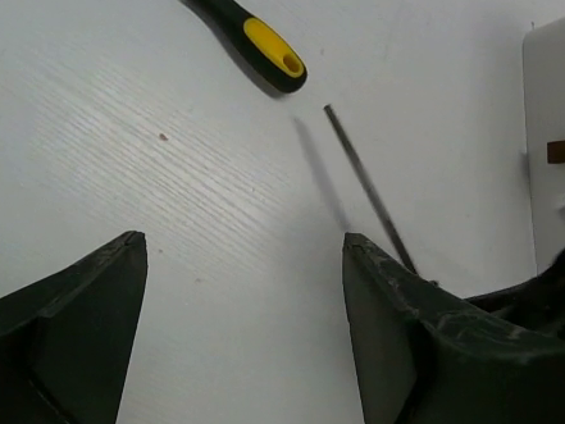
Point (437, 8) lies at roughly 46.1 centimetres from the camera.
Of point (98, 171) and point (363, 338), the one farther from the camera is point (98, 171).
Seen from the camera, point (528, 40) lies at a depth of 50.3 centimetres.
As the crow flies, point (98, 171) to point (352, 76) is 22.0 centimetres.
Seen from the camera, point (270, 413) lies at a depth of 37.3 centimetres.
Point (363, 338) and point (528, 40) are 48.7 centimetres apart.
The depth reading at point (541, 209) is 49.3 centimetres.
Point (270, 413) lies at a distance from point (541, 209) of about 32.1 centimetres.
